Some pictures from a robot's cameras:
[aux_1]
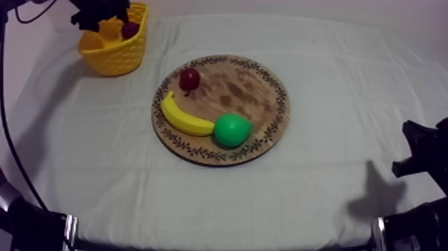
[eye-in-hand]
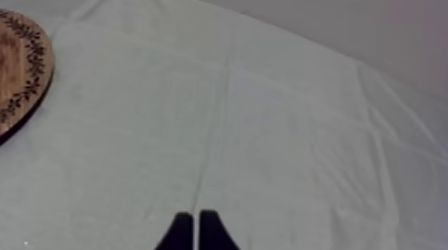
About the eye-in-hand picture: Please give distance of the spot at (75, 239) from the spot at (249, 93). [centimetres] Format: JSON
{"result_cm": 28.3}
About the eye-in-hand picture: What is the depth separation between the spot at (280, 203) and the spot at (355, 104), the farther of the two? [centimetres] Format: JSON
{"result_cm": 18.5}
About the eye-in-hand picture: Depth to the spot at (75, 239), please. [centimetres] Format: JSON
{"result_cm": 25.5}
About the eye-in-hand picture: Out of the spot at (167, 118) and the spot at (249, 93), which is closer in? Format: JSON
{"result": "spot at (167, 118)"}
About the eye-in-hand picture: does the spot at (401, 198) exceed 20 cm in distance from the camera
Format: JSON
{"result": true}
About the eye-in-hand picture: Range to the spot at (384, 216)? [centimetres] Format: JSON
{"result_cm": 36.2}
